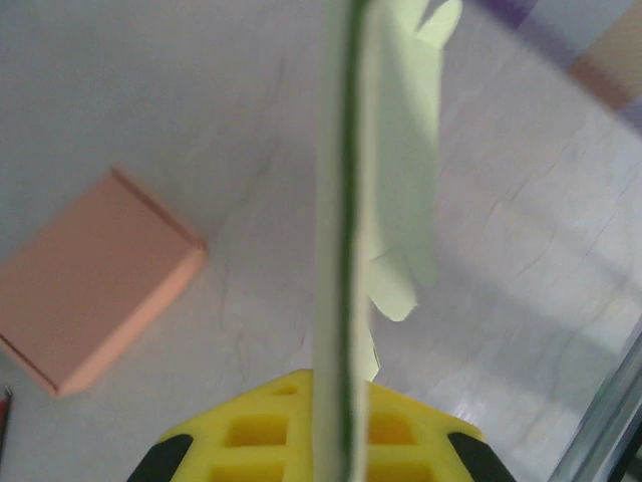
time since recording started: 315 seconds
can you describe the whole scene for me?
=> a yellow gripper with black parts reaches in from the bottom, and a pale upright strip with a dark green line runs down the middle with a flat pale green cutout-like shape beside it. a salmon-pink box sits on the left on a grey, veined surface. there's a patch of coloured stripes or squares in the top right corner and a shiny metallic edge at the lower right.
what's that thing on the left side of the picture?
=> it's a salmon-pink box.
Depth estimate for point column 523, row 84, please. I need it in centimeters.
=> ~46.4 cm
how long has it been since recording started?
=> it's been 315 seconds.
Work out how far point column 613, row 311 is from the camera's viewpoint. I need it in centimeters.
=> ~39.2 cm
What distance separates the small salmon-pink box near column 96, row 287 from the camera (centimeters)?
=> ~30.0 cm
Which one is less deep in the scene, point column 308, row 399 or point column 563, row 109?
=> point column 308, row 399
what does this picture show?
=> it's a close-up view from a yellow gripper with a pale green, dark-edged strip in front of it, over a grey marbled surface with a salmon-pink box on it.
